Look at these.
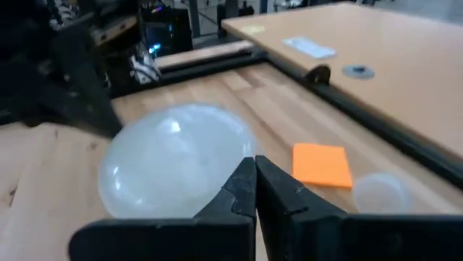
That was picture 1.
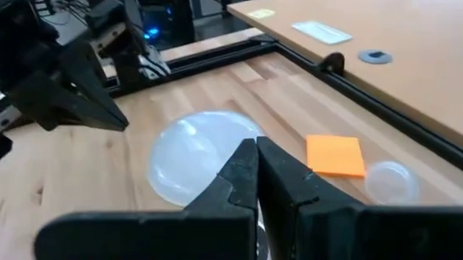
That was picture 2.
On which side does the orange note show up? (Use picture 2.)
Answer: right
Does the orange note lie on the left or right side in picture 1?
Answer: right
